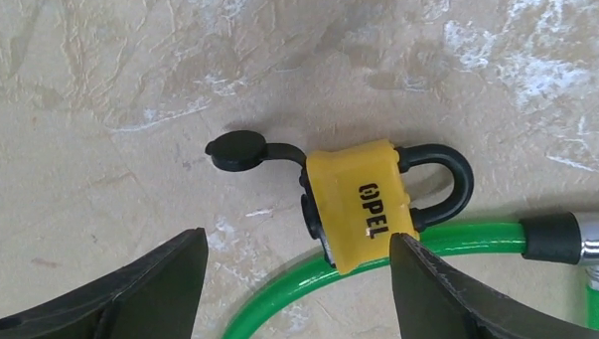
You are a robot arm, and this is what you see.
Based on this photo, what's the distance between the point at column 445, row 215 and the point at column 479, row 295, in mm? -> approx 87 mm
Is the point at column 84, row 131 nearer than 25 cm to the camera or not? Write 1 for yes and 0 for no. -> 1
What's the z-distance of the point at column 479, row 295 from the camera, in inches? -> Close to 3.4 in.
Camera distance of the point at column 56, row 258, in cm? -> Around 23.0 cm.
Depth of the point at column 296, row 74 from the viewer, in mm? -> 173 mm from the camera.
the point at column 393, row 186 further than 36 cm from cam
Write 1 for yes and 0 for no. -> 0
